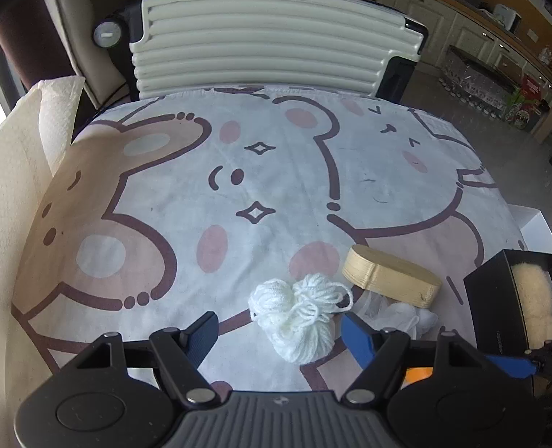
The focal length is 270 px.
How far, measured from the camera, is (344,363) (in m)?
0.191

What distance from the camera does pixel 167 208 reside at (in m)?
0.264

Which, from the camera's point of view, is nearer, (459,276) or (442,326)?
(442,326)

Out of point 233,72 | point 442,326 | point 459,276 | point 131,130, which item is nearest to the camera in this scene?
point 442,326

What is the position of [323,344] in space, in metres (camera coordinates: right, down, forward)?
(0.033, 0.083, 0.173)

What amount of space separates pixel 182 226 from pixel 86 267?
0.111 metres

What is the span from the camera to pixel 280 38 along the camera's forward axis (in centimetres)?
34.3

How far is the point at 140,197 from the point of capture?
27.0cm

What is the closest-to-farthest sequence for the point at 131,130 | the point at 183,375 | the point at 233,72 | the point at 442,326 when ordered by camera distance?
the point at 183,375
the point at 442,326
the point at 131,130
the point at 233,72

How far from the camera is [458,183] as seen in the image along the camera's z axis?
343 mm

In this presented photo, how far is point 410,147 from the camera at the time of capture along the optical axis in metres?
0.372

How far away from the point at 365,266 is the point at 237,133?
237mm

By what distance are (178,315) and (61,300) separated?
13.5cm

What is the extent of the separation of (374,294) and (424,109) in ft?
3.160

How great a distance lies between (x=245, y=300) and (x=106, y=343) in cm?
14.6

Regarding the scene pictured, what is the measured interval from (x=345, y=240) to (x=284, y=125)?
18.9 cm

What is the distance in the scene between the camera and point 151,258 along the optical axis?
232 mm

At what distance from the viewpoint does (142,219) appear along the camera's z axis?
0.255 m

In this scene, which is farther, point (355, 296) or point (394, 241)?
point (394, 241)

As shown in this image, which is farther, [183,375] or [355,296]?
[355,296]

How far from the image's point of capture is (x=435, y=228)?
0.930 feet

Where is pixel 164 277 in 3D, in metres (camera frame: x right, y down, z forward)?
(-0.099, 0.045, 0.222)

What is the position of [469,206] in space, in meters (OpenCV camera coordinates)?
(0.278, -0.034, 0.318)
